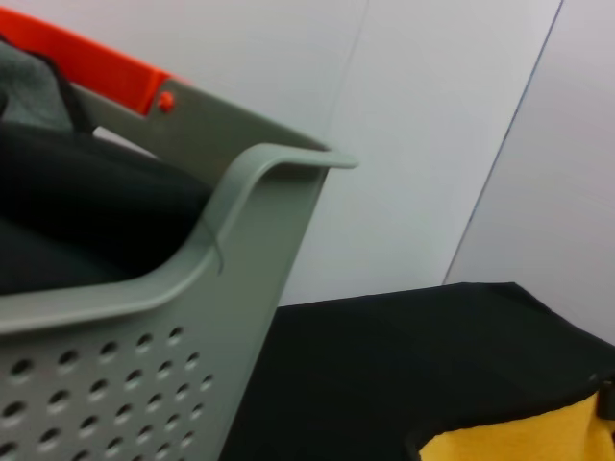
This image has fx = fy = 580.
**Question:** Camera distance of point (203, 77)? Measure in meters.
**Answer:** 0.446 m

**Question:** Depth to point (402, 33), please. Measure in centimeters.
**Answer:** 57.0 cm

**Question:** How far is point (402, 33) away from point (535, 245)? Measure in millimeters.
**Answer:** 391 mm

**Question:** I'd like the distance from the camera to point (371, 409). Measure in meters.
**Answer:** 0.476 m

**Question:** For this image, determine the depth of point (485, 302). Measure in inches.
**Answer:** 31.9 in

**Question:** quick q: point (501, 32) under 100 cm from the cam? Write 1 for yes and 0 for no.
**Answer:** 1

